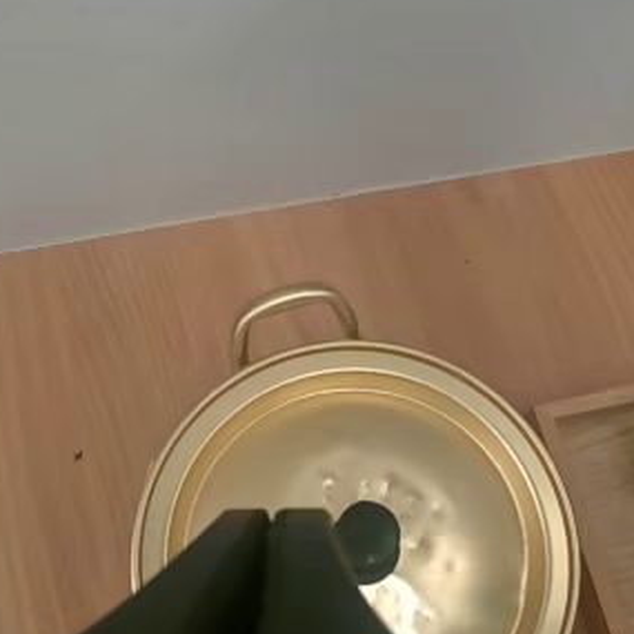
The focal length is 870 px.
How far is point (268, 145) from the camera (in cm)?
42.8
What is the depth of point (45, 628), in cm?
37.6
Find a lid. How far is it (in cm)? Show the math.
Location: (330, 426)
Endpoints: (184, 418), (571, 564)
Span in the image = √((571 − 184)² + (564 − 418)²) = 414 px
Physical span ≈ 16.3 cm
Distance = focal length × physical span / span in the image = 870 × 16.3 / 414 = 34.3 cm
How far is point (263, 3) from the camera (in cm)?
34.2
